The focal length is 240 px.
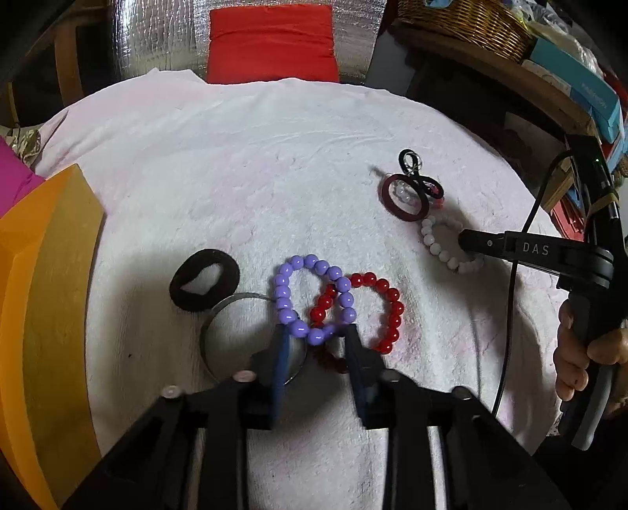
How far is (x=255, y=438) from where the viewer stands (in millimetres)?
102

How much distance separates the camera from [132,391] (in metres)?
0.101

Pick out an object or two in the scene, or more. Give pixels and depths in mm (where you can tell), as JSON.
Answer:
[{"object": "red bead bracelet", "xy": [376, 309]}, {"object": "thin metal bangle", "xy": [232, 309]}, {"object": "orange block", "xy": [42, 297]}, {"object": "pale pink towel", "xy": [274, 165], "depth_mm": 217}, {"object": "wicker basket", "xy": [466, 23]}, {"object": "silver quilted backing", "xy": [165, 35]}]

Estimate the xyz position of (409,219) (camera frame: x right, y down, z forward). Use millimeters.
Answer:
(83, -44, 196)

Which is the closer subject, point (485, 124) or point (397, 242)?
point (397, 242)

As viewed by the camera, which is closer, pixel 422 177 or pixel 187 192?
pixel 187 192

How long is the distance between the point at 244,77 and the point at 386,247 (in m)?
0.634

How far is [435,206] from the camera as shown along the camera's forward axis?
0.215m

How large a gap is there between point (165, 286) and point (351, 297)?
0.124 m

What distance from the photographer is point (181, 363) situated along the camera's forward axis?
117 mm

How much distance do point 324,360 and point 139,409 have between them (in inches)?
4.62

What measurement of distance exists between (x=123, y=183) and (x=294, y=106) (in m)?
0.277

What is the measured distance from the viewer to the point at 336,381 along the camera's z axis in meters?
0.124

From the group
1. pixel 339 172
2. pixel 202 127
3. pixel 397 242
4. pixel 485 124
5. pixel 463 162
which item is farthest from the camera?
pixel 485 124

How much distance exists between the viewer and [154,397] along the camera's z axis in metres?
0.103

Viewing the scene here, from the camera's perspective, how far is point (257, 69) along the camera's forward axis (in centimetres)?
47.9

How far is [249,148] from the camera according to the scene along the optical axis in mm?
232

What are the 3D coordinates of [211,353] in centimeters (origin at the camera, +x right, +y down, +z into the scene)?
(-5.8, 4.8, 12.4)
